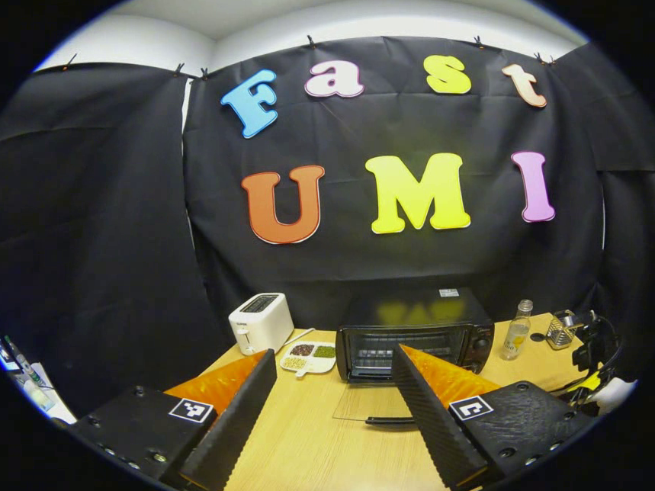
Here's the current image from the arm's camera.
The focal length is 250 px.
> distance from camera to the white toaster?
Maybe 575 millimetres.
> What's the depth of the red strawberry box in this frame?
I can't spot any red strawberry box.
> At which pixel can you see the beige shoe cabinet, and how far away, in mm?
I can't spot any beige shoe cabinet.
